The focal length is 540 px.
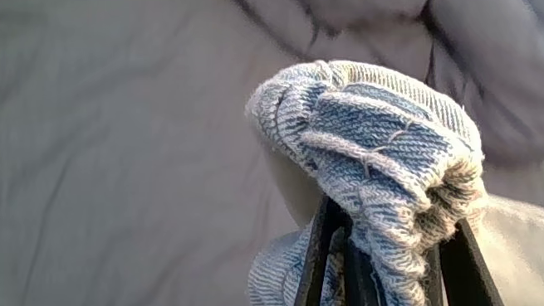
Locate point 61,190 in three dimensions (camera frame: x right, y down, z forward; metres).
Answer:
(-0.231, 0.043, 0.630)

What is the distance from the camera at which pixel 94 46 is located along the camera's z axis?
759mm

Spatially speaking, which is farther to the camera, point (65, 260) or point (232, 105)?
point (232, 105)

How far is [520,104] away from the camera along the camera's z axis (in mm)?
1058

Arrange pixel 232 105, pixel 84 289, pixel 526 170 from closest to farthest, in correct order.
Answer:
pixel 84 289
pixel 232 105
pixel 526 170

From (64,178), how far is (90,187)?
2.9 cm

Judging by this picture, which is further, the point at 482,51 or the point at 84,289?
the point at 482,51

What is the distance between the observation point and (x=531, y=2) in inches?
42.81

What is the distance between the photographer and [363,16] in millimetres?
980

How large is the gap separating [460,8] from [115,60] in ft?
2.03

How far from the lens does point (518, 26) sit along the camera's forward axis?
101.3 cm

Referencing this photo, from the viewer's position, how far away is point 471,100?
1.07 metres

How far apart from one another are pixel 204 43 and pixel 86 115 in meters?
0.25

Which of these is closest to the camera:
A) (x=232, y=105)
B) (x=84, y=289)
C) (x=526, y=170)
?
(x=84, y=289)

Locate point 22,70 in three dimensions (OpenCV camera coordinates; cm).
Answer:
(-29.4, -9.7, 69.4)

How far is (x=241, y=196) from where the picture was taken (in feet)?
2.44

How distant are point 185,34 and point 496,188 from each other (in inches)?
28.38

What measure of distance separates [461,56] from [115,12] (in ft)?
2.09

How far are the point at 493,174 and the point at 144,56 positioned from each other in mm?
775

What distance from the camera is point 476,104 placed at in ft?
3.51

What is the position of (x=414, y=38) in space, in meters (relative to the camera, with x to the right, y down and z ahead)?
(0.280, -0.224, 1.052)

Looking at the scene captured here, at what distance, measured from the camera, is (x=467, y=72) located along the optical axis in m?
1.06

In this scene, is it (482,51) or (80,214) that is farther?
(482,51)
